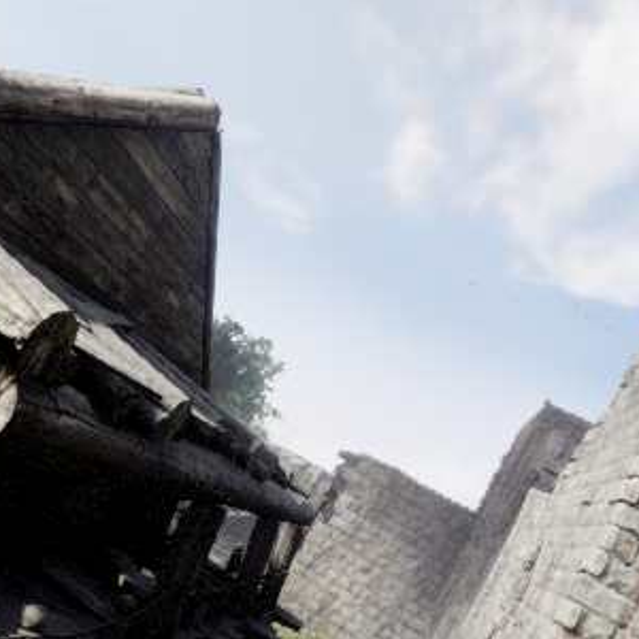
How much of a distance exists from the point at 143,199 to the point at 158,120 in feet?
3.28

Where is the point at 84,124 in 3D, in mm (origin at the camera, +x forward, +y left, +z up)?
(7473, 2347, 1914)

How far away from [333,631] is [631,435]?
49.9 feet

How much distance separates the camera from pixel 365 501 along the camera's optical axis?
2385 cm

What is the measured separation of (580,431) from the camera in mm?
22407

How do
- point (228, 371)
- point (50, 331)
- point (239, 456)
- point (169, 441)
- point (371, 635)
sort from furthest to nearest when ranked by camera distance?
point (228, 371), point (371, 635), point (239, 456), point (169, 441), point (50, 331)

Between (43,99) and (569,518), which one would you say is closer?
(43,99)

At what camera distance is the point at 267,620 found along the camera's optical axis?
1331 cm

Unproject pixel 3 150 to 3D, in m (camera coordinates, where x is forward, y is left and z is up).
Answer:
(6.77, 2.85, 1.49)

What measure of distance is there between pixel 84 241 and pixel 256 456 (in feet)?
10.4

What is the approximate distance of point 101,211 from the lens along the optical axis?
326 inches

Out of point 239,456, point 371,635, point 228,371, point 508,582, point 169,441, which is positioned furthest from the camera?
point 228,371

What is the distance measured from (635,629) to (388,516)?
15057 mm

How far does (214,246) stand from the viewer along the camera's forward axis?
10.7 m

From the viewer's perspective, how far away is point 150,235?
365 inches

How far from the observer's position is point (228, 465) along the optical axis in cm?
787

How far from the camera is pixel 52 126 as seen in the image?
717 cm

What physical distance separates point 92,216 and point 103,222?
0.21 m

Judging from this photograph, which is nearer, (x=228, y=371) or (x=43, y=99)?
(x=43, y=99)

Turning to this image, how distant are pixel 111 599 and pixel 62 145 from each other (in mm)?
5638

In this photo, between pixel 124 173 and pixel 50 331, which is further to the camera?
pixel 124 173

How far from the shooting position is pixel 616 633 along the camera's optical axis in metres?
8.90

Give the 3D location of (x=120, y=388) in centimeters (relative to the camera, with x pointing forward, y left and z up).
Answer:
(541, 152, -56)
